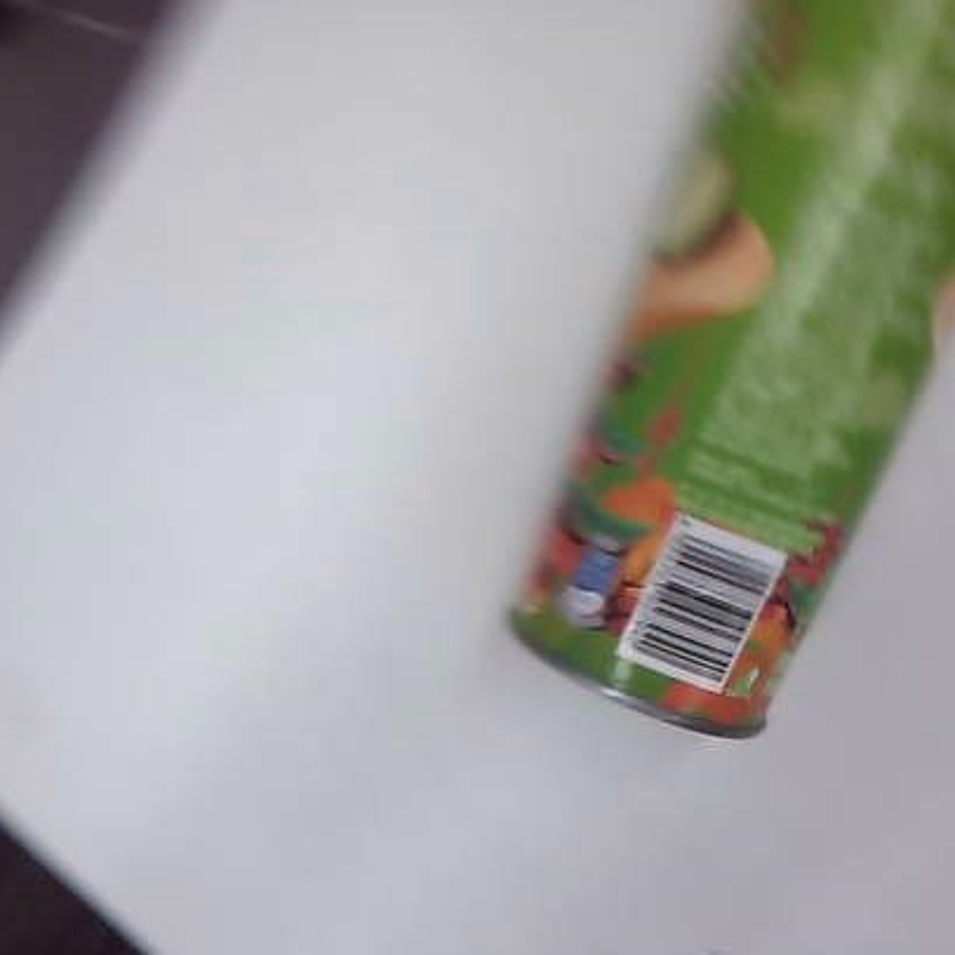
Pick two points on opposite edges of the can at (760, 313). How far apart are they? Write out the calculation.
Physical size ≈ 6.0 cm
Edge pixels: (646, 267), (923, 380)
Size in pixels = √((923 - 646)² + (380 - 267)²) = 299 px
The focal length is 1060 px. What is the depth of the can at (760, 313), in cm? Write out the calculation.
Distance = focal length · physical size / size in pixels = 1060 · 6.0 / 299 = 21.3 cm
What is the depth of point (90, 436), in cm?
33.8
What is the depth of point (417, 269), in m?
0.30
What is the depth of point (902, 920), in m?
0.29
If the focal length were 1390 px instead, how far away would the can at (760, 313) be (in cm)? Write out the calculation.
Distance = focal length · physical size / size in pixels = 1390 · 6.0 / 299 = 27.9 cm
